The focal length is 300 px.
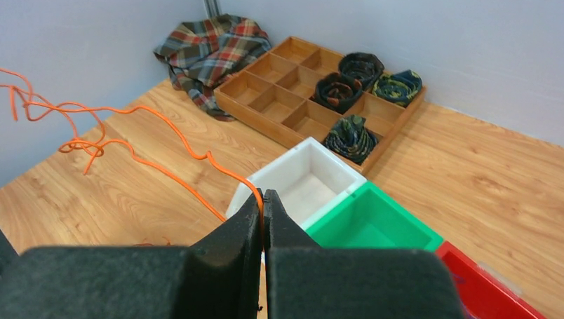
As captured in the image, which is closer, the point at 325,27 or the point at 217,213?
the point at 217,213

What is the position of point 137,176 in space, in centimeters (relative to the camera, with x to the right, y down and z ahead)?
(-27.8, 3.2, 57.4)

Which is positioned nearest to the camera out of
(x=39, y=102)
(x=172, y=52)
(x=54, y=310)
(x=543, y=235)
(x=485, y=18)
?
(x=54, y=310)

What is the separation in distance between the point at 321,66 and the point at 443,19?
0.896ft

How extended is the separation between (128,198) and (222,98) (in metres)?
0.26

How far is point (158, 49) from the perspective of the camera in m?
0.77

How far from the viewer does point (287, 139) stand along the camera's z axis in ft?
1.83

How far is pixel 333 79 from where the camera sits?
0.60 meters

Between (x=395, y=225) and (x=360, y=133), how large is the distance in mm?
166

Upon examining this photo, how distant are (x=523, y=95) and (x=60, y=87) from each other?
903 mm

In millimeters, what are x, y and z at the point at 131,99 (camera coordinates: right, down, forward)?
(-392, -155, 776)

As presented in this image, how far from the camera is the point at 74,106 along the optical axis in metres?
0.67

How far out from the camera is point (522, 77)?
505 mm

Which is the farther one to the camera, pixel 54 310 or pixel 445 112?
pixel 445 112

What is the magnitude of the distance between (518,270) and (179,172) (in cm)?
55.4

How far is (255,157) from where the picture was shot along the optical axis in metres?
0.58

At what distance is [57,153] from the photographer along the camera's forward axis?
637 millimetres

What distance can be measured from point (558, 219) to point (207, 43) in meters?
0.75

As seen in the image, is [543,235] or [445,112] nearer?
[543,235]

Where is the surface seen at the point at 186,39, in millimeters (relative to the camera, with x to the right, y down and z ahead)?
(-249, -312, 775)

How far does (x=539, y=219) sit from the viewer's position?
45.3 cm

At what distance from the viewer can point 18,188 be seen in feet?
1.90

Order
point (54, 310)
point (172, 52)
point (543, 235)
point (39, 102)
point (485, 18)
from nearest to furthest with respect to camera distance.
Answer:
point (54, 310), point (543, 235), point (485, 18), point (39, 102), point (172, 52)
